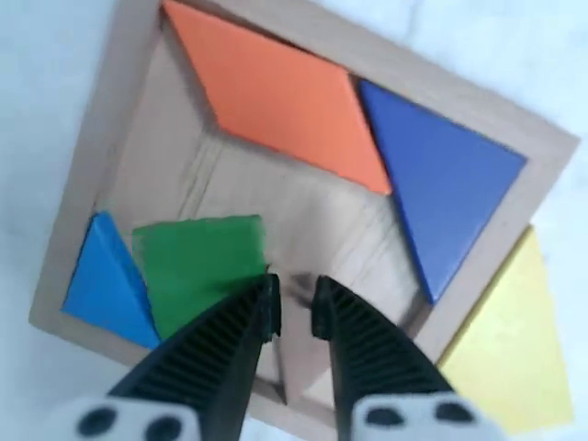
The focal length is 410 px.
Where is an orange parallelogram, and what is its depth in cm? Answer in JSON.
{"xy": [277, 96], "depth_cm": 10.3}
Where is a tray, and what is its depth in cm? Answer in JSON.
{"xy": [96, 156], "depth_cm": 11.6}
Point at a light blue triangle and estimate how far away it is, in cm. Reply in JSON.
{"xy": [106, 280], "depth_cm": 12.8}
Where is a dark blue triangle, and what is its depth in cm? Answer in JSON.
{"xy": [441, 192], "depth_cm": 10.8}
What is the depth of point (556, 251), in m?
0.119
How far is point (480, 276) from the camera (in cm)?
11.6
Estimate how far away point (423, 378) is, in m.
0.083
